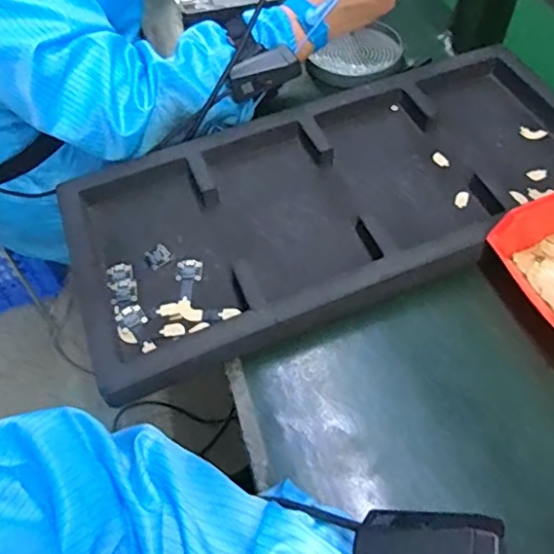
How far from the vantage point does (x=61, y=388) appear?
1.18m

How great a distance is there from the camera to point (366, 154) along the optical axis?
55.1 centimetres

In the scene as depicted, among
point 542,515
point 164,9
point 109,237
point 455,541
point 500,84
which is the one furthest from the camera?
point 164,9

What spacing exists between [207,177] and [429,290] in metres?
0.23

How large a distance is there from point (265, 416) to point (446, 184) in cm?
27.1

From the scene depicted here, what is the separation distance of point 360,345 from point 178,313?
0.490ft

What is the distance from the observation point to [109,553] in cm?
30.8

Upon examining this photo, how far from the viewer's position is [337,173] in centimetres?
54.2

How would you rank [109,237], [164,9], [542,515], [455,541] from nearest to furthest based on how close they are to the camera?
[455,541]
[542,515]
[109,237]
[164,9]

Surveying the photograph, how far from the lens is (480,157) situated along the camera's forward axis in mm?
542

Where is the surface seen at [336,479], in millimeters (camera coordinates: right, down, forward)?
(41, 136, 404)

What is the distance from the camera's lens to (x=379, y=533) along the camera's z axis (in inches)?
12.02

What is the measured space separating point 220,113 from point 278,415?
29.6 cm

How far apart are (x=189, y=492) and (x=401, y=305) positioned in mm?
230

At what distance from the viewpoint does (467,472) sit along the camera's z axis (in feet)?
1.31

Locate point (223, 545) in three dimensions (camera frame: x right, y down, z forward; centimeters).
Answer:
(-2.8, 14.2, 32.3)

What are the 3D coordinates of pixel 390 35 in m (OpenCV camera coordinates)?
(0.136, -0.289, 0.656)

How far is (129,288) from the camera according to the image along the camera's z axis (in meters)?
0.49

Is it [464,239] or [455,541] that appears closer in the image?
[455,541]

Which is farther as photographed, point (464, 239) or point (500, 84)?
point (500, 84)

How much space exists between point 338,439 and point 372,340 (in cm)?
8.5

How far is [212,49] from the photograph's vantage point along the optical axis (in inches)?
21.66

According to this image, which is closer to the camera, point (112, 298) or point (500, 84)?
point (112, 298)
